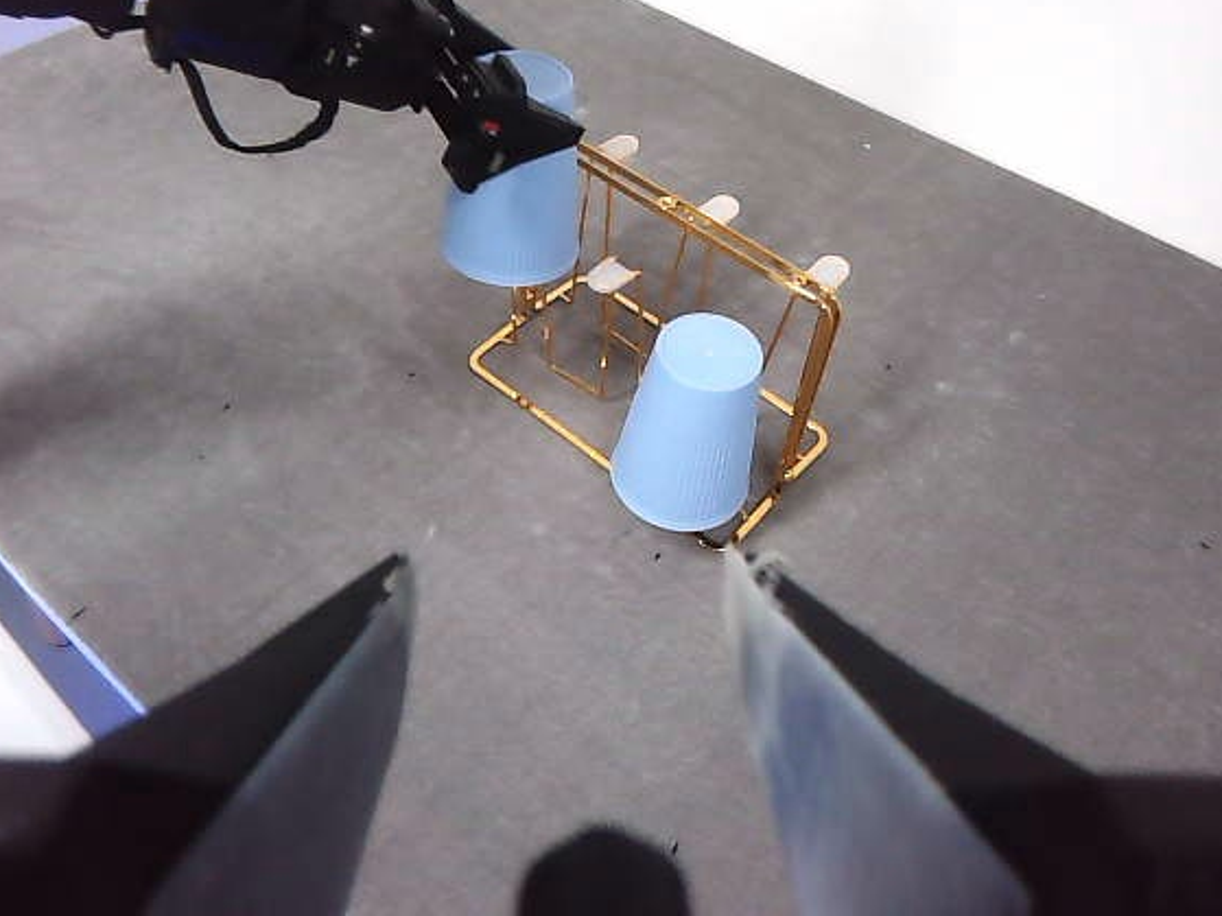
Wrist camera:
width of the cup at <683, 458> in scene ... 2.7 in
